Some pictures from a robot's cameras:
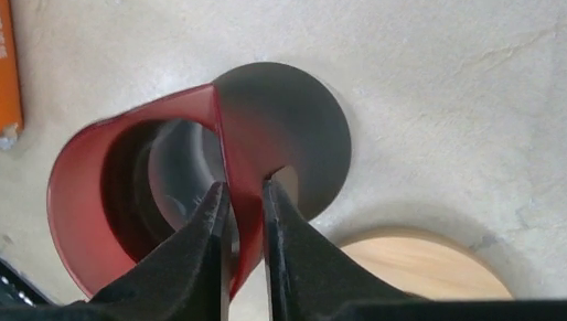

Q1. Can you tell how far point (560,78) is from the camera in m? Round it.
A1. Depth: 0.23 meters.

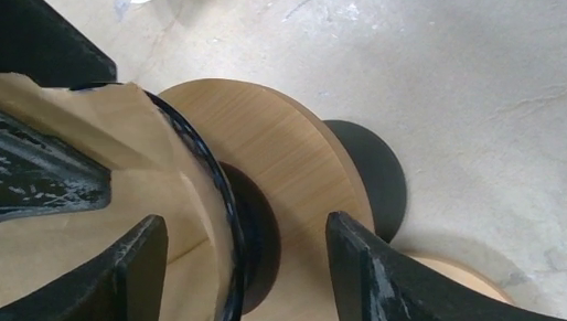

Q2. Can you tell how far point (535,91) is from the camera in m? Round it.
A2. Roughly 0.26 meters.

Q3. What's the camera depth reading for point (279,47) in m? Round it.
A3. Somewhere near 0.32 meters.

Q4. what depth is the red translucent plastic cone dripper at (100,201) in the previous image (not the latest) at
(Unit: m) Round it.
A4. I'd estimate 0.17 meters.

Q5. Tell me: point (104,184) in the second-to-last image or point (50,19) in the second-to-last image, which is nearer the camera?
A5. That would be point (104,184) in the second-to-last image.

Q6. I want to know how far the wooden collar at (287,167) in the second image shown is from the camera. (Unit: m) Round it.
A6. About 0.16 meters from the camera.

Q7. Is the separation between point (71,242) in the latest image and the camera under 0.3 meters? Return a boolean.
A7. true

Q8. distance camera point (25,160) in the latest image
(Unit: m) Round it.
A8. About 0.12 meters.

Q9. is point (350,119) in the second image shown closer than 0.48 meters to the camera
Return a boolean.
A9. true

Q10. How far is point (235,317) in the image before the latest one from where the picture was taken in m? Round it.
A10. About 0.30 meters.

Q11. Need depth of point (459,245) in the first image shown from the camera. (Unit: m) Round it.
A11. I'd estimate 0.26 meters.

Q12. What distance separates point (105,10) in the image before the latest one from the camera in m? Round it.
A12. The camera is 0.27 meters from point (105,10) in the image before the latest one.

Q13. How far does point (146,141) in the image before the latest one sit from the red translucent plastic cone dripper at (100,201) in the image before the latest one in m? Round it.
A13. They're about 0.03 meters apart.

